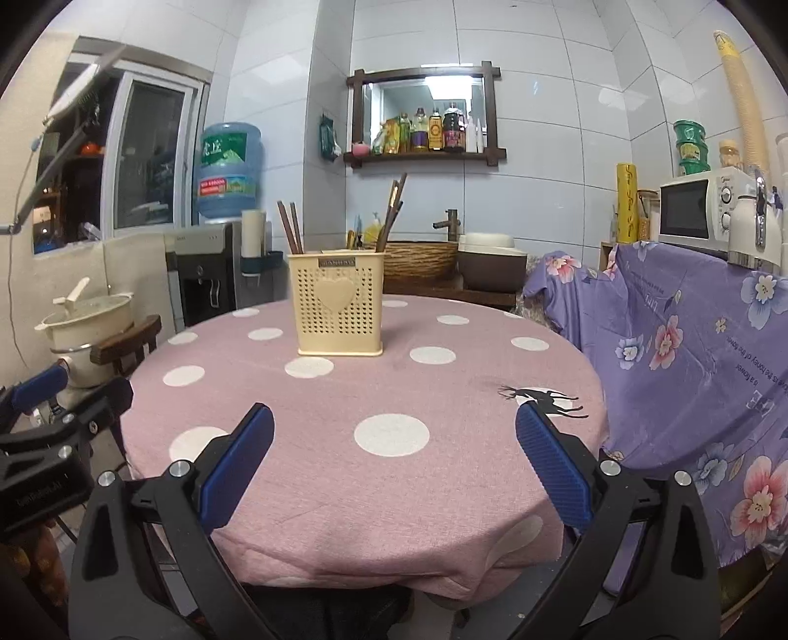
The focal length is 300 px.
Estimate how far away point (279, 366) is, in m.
0.42
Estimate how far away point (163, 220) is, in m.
0.95
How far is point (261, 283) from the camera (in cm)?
113.5
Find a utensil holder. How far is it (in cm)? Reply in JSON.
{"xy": [338, 287], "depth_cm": 42.5}
